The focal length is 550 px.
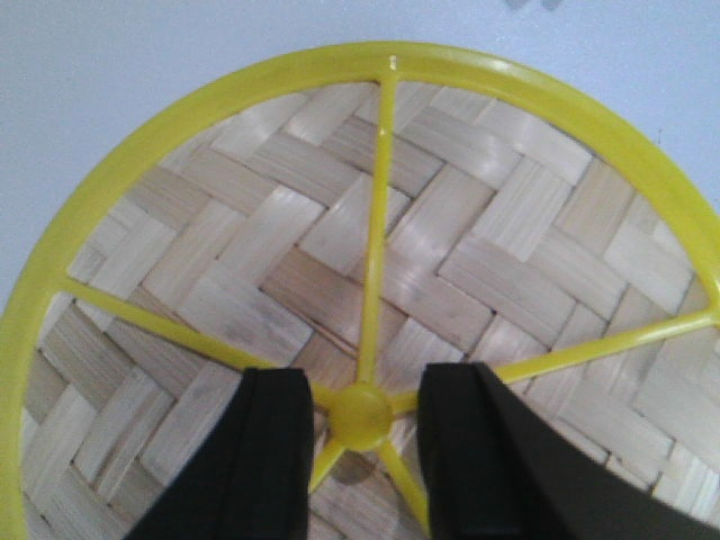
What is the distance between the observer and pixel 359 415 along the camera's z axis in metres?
0.12

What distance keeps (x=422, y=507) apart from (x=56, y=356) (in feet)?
0.34

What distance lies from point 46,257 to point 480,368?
12.4cm

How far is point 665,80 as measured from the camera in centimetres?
30.9

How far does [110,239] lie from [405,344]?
8.7 centimetres

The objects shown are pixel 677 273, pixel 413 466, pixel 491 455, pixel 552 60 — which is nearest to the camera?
pixel 491 455

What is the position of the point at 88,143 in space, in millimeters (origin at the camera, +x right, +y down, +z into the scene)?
(-155, -65, 322)

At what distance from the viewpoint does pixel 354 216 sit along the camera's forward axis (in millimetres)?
147

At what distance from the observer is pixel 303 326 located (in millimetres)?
137

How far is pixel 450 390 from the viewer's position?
0.343 feet

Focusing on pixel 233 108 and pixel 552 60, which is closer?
pixel 233 108

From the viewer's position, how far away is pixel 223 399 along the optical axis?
0.14 meters

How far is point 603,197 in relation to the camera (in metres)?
0.15

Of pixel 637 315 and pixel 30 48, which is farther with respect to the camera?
pixel 30 48

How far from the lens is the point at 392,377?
0.436 feet

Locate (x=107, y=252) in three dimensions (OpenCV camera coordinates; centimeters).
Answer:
(-6.9, -0.1, 15.5)

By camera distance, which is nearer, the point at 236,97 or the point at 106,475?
the point at 106,475

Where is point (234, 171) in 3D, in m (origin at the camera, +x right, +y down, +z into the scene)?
(-0.034, -0.024, 0.157)

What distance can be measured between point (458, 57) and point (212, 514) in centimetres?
13.5

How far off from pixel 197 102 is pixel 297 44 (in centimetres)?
18.5

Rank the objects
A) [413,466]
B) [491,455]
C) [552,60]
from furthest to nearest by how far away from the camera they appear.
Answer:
[552,60], [413,466], [491,455]

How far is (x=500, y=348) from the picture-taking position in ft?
0.44
